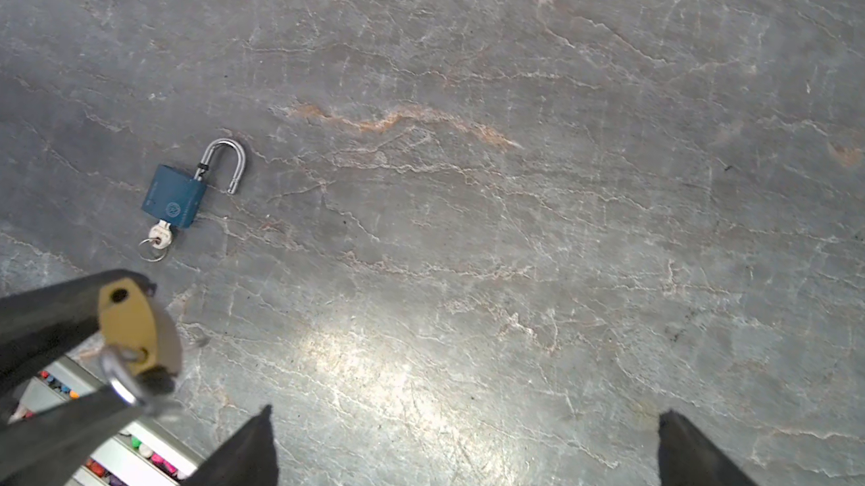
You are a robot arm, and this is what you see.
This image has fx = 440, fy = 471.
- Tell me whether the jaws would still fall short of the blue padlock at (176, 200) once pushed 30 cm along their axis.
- no
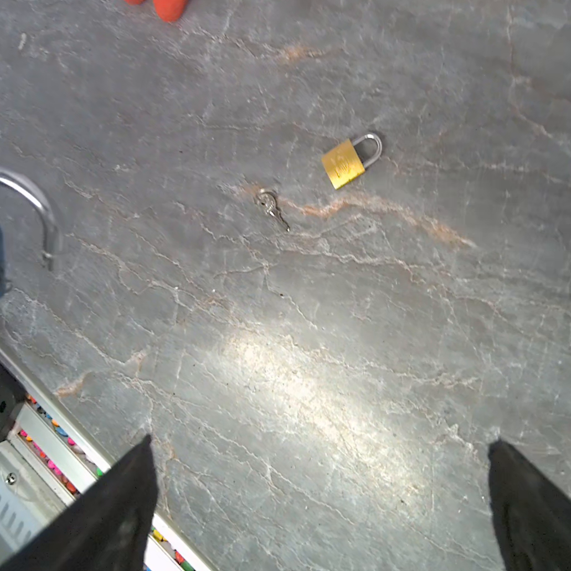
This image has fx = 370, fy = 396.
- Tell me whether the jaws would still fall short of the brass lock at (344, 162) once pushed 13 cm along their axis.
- yes
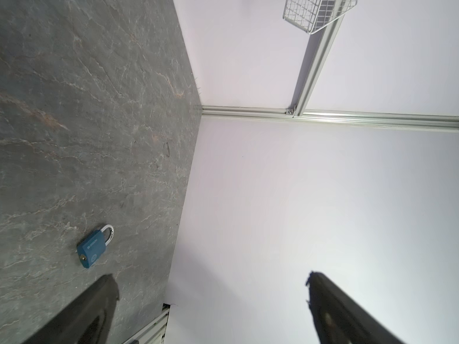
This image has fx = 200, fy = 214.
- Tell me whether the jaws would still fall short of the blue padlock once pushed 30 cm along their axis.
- no
